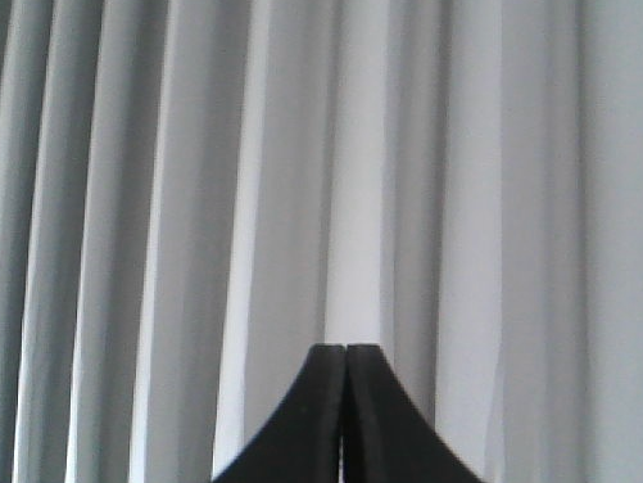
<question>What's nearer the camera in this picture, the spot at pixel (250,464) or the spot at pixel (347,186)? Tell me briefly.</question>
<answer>Should be the spot at pixel (250,464).</answer>
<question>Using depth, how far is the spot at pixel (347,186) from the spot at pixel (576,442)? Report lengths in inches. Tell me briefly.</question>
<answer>~16.2 in</answer>
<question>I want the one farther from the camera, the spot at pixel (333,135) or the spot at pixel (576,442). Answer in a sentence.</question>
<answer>The spot at pixel (333,135) is the more distant one.</answer>
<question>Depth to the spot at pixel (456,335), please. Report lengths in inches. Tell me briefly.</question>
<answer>Close to 29.7 in.</answer>
